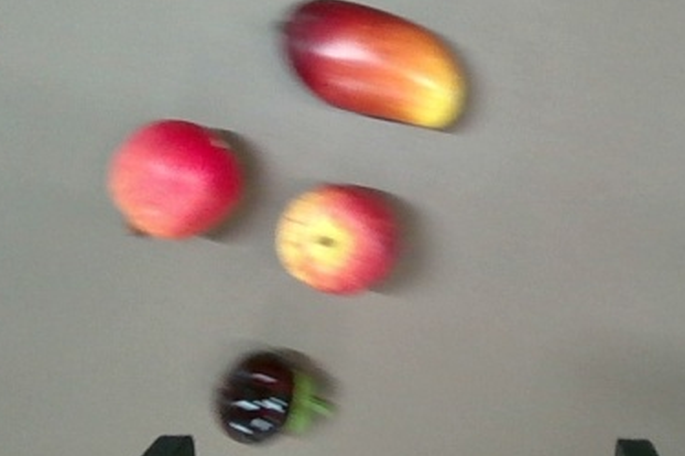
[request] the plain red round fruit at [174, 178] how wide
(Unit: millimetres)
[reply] 81 millimetres
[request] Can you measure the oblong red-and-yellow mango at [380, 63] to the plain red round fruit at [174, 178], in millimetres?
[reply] 150 millimetres
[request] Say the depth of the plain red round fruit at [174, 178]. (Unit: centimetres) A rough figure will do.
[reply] 45 centimetres
